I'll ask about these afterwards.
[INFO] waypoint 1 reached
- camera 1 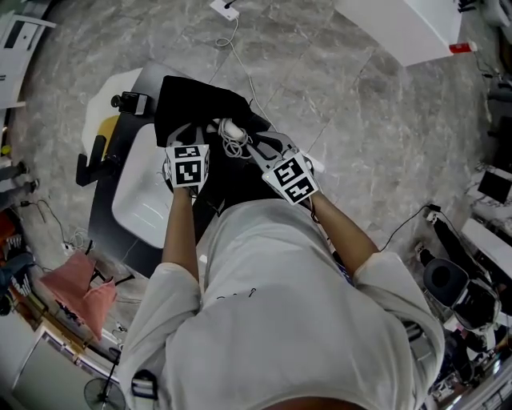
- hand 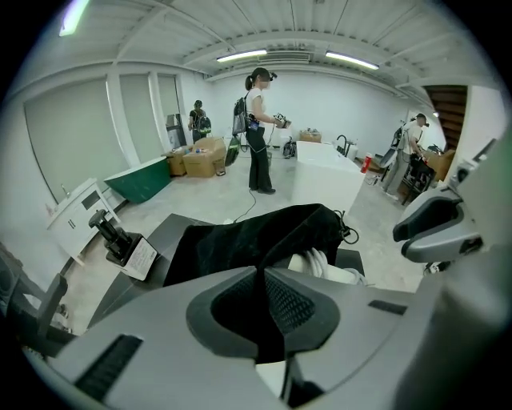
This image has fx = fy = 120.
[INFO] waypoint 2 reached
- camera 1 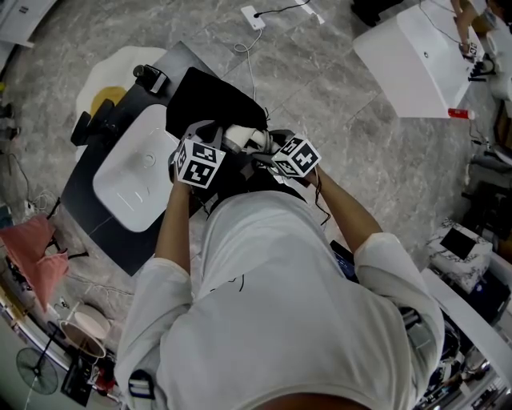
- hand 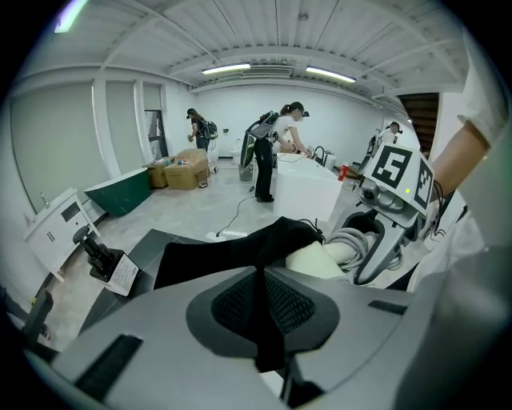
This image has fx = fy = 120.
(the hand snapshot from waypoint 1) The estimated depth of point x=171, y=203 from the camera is 1.64 m.
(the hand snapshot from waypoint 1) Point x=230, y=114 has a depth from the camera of 3.51 m.
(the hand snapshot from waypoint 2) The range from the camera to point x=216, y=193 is 2.03 m.
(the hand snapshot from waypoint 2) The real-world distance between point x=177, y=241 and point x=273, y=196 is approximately 1.77 m.
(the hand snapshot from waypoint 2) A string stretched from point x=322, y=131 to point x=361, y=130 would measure 1.43 m.
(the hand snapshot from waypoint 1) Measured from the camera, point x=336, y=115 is 2.70 m away.
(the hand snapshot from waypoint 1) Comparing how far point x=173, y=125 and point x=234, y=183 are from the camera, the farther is point x=173, y=125.
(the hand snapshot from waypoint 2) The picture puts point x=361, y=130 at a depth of 2.88 m.
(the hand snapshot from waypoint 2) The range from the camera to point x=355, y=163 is 3.50 m.
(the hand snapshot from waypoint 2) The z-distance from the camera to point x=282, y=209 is 1.49 m.
